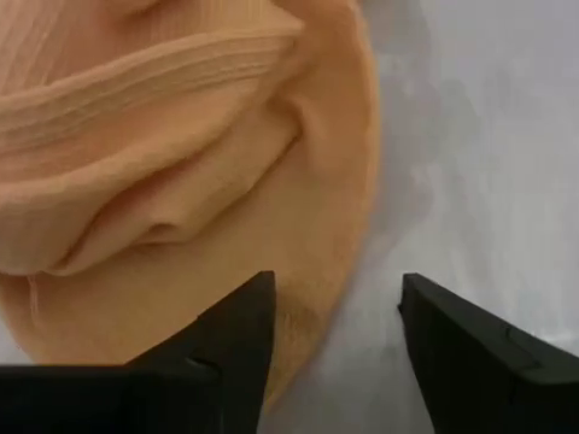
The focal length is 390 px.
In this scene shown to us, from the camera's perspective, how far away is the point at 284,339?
10.2 cm

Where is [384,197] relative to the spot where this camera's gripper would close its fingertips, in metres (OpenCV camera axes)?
(0.013, -0.025, 0.008)

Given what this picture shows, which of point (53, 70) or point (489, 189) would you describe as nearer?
point (53, 70)

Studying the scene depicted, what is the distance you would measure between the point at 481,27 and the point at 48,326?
0.547 feet

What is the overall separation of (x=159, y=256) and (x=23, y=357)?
5.3cm

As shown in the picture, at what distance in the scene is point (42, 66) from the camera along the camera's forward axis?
0.084 m

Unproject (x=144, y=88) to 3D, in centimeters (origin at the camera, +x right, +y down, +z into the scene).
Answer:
(-3.1, -2.8, 8.6)

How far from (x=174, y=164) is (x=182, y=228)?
0.056 feet

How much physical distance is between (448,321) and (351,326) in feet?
0.104

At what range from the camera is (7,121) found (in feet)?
0.251

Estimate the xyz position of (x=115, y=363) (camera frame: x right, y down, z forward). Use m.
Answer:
(-0.047, 0.039, 0.107)

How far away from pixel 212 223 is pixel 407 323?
62 mm

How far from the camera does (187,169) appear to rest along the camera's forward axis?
3.76 inches

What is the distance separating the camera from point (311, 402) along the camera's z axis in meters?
0.098

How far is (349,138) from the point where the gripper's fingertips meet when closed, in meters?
0.043

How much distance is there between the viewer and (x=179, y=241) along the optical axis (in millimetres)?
114

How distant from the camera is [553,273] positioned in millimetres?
97

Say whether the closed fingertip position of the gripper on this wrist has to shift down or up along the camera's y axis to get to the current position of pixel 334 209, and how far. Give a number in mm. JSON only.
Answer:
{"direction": "up", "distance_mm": 22}

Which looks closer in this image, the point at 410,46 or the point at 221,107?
the point at 221,107

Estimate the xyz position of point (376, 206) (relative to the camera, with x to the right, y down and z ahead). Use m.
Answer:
(0.026, -0.003, 0.115)

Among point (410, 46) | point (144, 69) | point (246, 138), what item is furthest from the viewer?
point (410, 46)

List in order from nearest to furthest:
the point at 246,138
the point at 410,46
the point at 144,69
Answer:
1. the point at 144,69
2. the point at 246,138
3. the point at 410,46

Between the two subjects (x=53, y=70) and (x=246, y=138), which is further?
(x=246, y=138)

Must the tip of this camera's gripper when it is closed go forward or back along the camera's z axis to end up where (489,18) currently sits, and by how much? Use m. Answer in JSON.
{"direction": "forward", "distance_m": 0.026}

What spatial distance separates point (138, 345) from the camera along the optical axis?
10.9cm

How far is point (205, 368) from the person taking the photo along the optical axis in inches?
2.25
